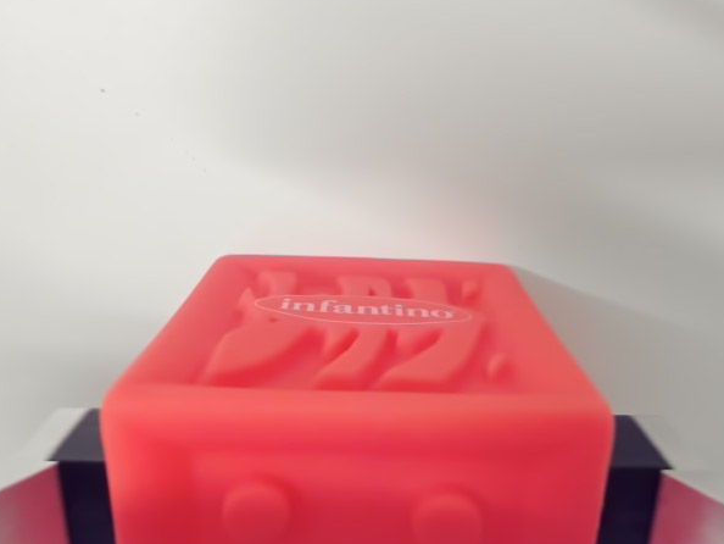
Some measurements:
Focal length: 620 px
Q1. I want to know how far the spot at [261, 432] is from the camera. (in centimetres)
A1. The camera is separated from the spot at [261, 432] by 6.8 centimetres.

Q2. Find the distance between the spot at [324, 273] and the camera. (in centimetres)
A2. The spot at [324, 273] has a depth from the camera of 10.6 centimetres.

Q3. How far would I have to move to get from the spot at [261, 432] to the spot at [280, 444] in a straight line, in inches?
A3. The distance of the spot at [261, 432] from the spot at [280, 444] is about 0.1 inches.

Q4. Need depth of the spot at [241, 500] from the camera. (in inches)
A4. From the lens, the spot at [241, 500] is about 2.7 inches away.

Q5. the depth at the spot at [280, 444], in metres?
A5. The spot at [280, 444] is at a depth of 0.068 metres.

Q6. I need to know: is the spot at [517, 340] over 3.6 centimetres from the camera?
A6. yep

